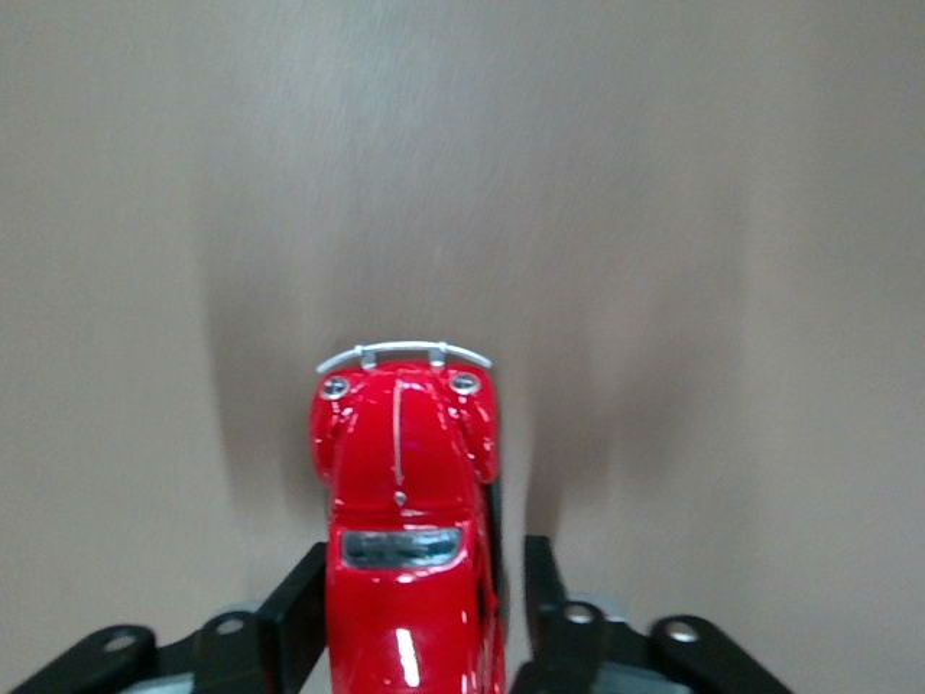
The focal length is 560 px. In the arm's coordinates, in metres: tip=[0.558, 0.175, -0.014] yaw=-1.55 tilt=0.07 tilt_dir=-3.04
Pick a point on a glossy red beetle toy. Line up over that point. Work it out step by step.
Glossy red beetle toy: pixel (402, 433)
Going straight down, the gripper lands at: (431, 565)
Offset right in the picture ≈ -0.003 m
Offset up in the picture ≈ 0.050 m
Picture right, in the arm's axes = (cos(yaw), sin(yaw)) = (cos(-1.55), sin(-1.55)) = (0.021, -1.000)
Picture up, in the arm's axes = (-sin(yaw), cos(yaw)) = (1.000, 0.021)
Move = offset right * picture right + offset up * picture up = -0.003 * (0.021, -1.000) + 0.050 * (1.000, 0.021) = (0.050, 0.004) m
Target = tip + move = (0.558, 0.175) + (0.050, 0.004) = (0.608, 0.179) m
Distance to move = sqrt(0.050^2 + 0.004^2) = 0.050 m
Lined up to begin with (within 0.02 m)? 0.050 >= 0.02, so no
